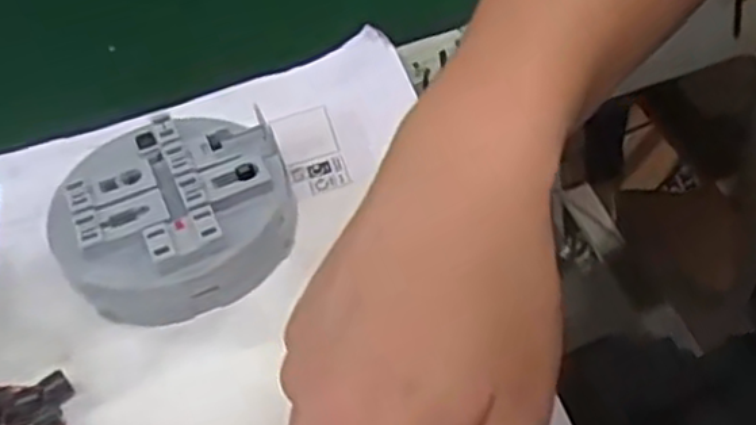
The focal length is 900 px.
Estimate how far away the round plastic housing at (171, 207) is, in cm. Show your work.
Endpoints: (46, 220), (297, 220)
Actual size ≈ 11.7 cm
Apparent size = 297 - 46 = 251 px
Distance from the camera = focal length × actual size / apparent size = 900 × 11.7 / 251 = 42.0 cm
